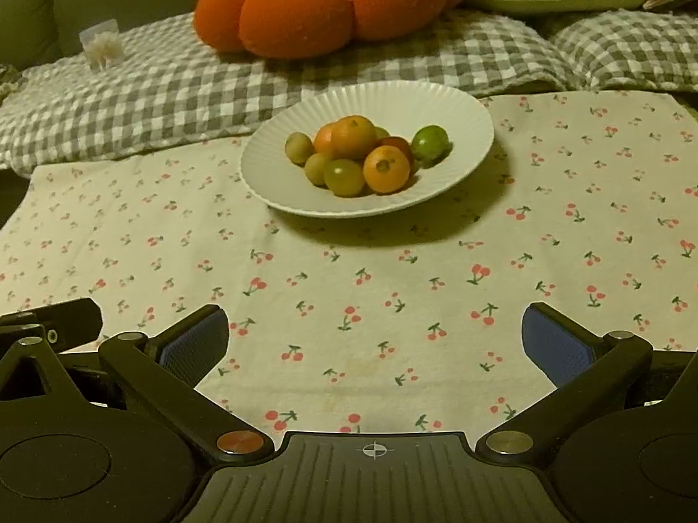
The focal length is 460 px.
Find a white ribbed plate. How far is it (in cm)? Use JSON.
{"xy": [401, 106], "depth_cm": 43.5}
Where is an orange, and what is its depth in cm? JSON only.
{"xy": [387, 168], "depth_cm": 32.9}
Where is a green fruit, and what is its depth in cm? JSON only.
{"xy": [343, 176], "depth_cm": 34.3}
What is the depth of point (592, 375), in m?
0.07
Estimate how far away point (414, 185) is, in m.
0.34
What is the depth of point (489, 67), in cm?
46.2
